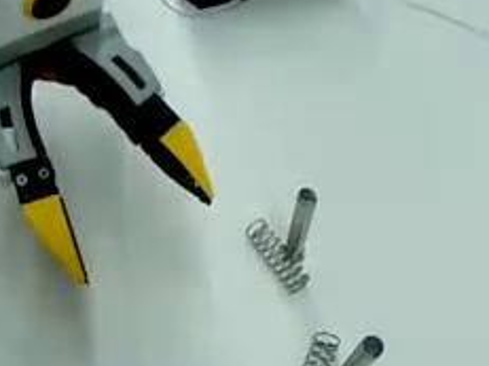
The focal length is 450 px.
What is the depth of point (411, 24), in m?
0.547
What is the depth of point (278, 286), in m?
0.271
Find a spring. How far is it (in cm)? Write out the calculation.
Position in the image: (265, 242)
Endpoints: (251, 222), (301, 288)
Size in pixels = √((301 - 251)² + (288 - 222)²) = 83 px
Actual size ≈ 5.5 cm
Depth = focal length × actual size / size in pixels = 450 × 5.5 / 83 = 29.8 cm
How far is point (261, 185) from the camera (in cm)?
32.6
